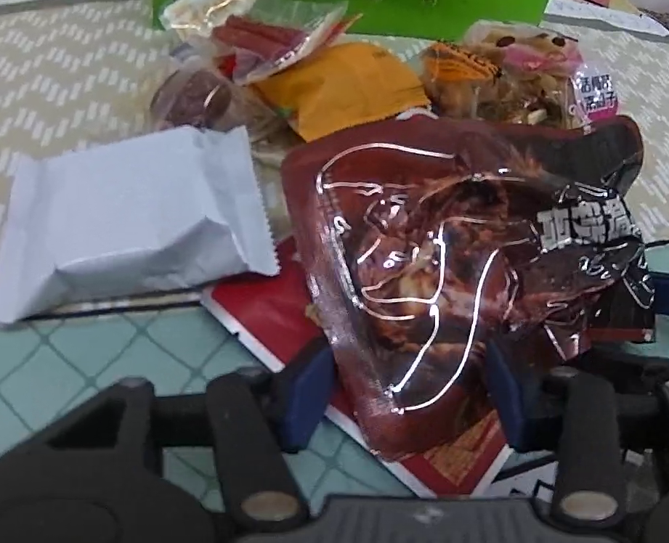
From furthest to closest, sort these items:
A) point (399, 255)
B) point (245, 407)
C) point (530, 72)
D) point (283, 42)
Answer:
point (530, 72) > point (283, 42) > point (399, 255) > point (245, 407)

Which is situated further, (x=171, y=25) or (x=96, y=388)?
(x=171, y=25)

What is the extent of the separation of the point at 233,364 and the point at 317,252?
4.8 cm

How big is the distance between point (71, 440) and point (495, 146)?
6.04 inches

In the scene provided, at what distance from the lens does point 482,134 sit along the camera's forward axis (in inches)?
6.90

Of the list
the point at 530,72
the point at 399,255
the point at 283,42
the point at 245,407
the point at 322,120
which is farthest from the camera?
the point at 530,72

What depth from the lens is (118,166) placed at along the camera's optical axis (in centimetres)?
18.5

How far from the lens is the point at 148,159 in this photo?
0.615ft

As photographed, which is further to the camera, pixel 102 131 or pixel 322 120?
pixel 102 131

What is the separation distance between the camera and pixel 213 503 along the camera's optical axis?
143 millimetres

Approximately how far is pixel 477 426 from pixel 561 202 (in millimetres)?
80

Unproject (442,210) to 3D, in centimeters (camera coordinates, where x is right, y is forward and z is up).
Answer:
(3.3, 16.4, 1.9)

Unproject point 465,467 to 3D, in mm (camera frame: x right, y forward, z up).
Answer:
(38, 158, -62)

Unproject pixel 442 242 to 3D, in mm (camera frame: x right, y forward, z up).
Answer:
(32, 161, 9)

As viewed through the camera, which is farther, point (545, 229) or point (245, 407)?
point (545, 229)

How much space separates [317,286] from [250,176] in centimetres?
6.2

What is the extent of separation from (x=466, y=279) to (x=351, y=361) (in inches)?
1.65

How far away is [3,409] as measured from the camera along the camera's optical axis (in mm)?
148

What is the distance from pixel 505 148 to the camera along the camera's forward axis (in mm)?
174

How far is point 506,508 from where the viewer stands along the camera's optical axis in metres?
0.060

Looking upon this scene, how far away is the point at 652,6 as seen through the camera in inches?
34.54

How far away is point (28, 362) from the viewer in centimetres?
16.1

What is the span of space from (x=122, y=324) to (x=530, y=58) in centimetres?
22.8
